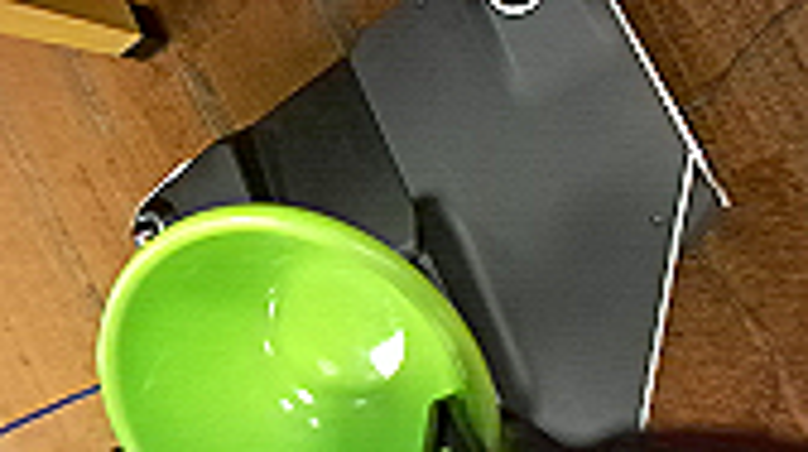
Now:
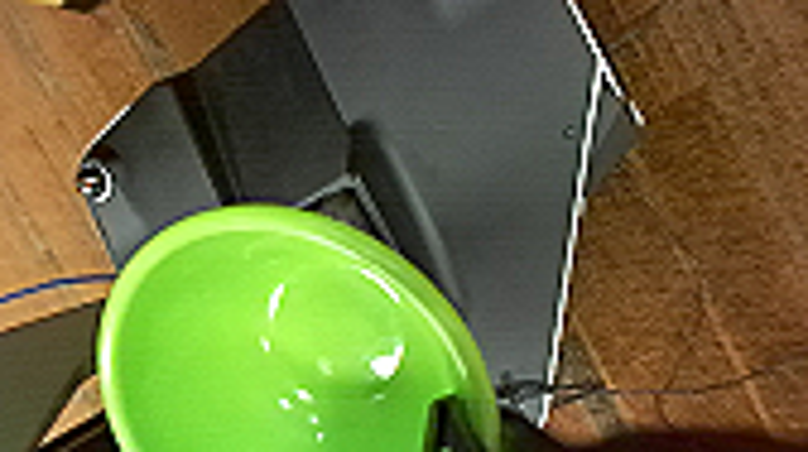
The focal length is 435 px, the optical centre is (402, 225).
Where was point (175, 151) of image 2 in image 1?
hidden
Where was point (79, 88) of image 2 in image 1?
[132, 131]
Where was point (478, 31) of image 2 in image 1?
[557, 111]
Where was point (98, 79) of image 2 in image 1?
[150, 122]
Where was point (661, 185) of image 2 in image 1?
[731, 253]
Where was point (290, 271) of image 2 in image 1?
moved
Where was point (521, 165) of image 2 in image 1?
[603, 252]
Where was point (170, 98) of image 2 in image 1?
[229, 156]
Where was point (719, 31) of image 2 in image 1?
[795, 98]
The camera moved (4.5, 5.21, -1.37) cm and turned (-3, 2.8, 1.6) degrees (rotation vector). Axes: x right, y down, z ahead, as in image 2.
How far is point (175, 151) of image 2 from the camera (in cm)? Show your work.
Same point in image 1: hidden, so can't triangulate
Depth by eye: about 53.6 cm
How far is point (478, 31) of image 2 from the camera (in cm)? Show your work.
Same point in image 1: (557, 111)
Lens distortion: small
Without the rotation = (557, 111) rotated by (3, -2.8, -1.6) degrees = (532, 84)
Disparity in x = 532 - 478 = 54 px
Pixels from centre = 532 - 402 = 130 px
Depth = (focal length * move right - pixels from centre * move ahead) / disparity = (435 * 4.5 - 130 * (-1.37)) / 54 = (1957.5 - (-178.1)) / 54 = 2135.6 / 54 = 39.5 cm
